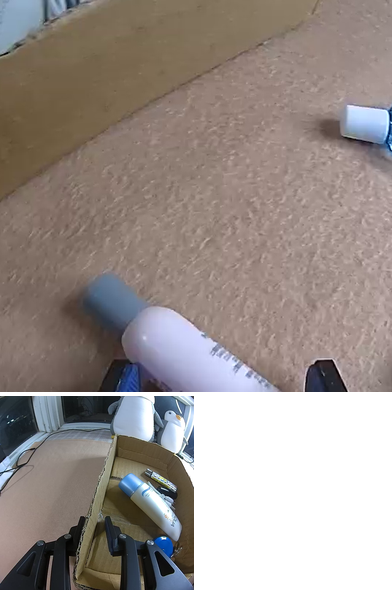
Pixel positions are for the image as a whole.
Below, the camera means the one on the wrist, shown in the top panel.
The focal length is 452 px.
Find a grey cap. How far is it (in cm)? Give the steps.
Pixel: (114, 303)
Edges: (97, 319), (127, 285)
Size in the image = sqrt((127 - 97)^2 + (319 - 285)^2) = 45 px
True size: about 1.4 cm
Depth = focal length * true size / size in the image = 452 * 1.4 / 45 = 14.1 cm
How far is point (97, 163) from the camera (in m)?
0.16
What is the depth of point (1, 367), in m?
0.13
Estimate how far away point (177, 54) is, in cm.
15.2
